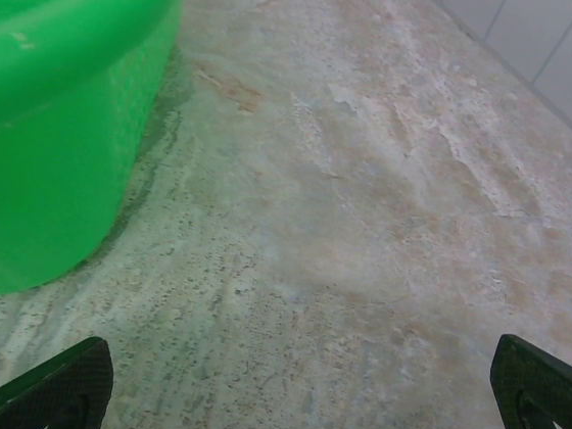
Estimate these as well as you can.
distance from camera to the green basket near 44,121 (metres) = 0.08
sensor-to-spot at 58,415 distance (metres) = 0.08
the spot at 358,374/the spot at 519,45 farther from lens = spot at 519,45
distance from camera to the spot at 188,299 (metres) = 0.14
farther from viewpoint the spot at 381,198 vs the spot at 304,50 = spot at 304,50
